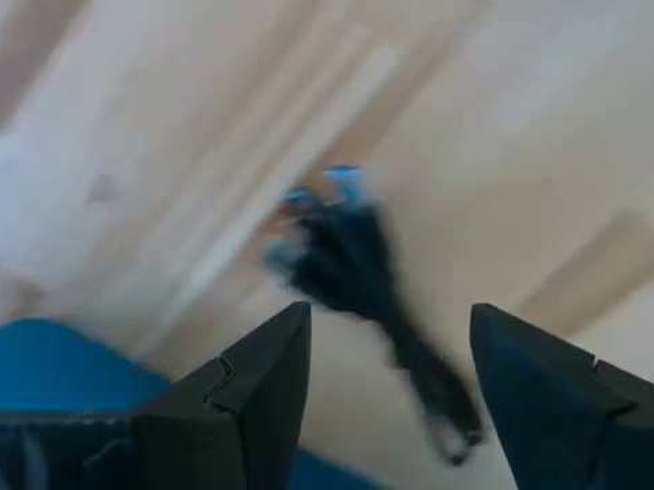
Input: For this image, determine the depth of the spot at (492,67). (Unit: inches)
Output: roughly 6.0 in
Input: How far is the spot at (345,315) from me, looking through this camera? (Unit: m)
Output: roughly 0.179 m
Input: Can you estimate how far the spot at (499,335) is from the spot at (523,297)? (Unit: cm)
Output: roughly 10.3 cm
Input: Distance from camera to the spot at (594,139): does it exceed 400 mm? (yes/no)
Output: no
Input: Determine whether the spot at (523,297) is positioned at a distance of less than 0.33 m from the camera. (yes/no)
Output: yes
